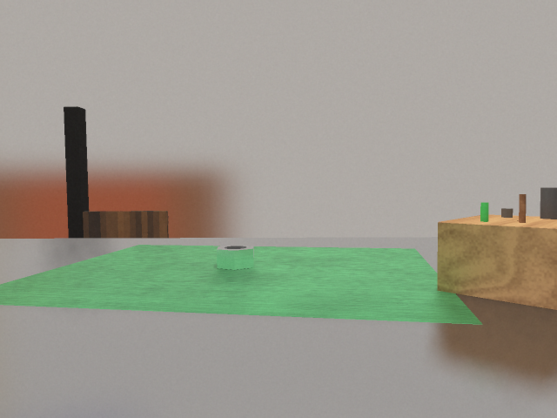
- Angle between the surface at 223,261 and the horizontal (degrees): 90 deg
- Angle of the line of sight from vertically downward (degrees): 87 deg
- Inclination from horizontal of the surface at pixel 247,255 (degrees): 90 deg
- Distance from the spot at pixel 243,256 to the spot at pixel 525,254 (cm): 25.9 cm
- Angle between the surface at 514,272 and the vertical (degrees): 0 deg
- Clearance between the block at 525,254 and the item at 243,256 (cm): 18.9 cm
